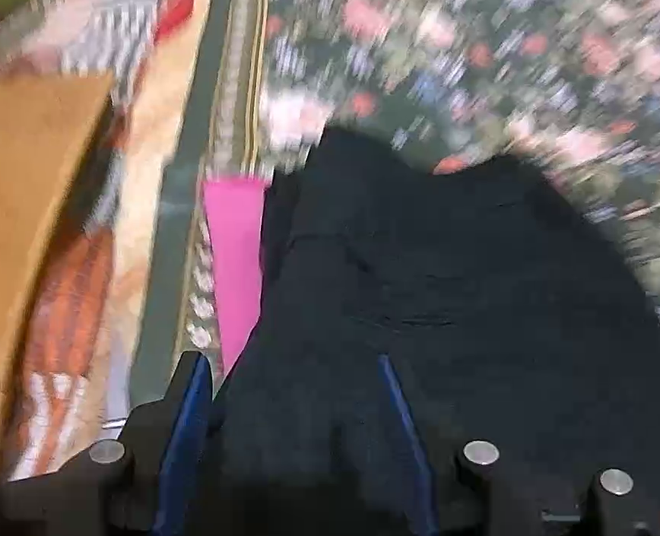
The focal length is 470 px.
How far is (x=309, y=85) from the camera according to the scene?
34.4 cm

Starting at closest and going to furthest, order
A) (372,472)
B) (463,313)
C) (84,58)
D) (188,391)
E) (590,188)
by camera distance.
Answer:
1. (188,391)
2. (372,472)
3. (463,313)
4. (590,188)
5. (84,58)

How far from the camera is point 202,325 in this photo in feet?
0.819

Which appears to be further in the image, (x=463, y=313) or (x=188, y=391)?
(x=463, y=313)

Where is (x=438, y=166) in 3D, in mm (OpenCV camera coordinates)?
(85, -78, 350)

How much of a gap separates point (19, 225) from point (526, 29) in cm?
50.7

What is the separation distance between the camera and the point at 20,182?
34.7 centimetres

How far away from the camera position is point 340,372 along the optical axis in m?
0.197

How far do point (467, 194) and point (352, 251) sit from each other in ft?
0.291

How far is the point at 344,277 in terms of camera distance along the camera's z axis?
0.227 meters

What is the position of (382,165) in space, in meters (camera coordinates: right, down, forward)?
(0.032, -0.060, 0.271)

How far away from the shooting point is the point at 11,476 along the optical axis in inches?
10.03

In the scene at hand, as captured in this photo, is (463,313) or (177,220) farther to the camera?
(177,220)

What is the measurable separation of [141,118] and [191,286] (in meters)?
0.194

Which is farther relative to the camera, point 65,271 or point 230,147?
point 65,271

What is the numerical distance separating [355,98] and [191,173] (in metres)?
0.141

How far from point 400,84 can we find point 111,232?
0.308m

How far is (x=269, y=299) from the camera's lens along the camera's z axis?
21.9 centimetres

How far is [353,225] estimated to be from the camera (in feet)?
0.794

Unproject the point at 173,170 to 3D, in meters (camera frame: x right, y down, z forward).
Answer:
(-0.107, -0.067, 0.305)

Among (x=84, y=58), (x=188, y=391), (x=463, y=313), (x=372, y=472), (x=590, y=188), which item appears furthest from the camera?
(x=84, y=58)

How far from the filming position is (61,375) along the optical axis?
0.298 metres

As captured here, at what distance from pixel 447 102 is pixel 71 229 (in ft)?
1.147
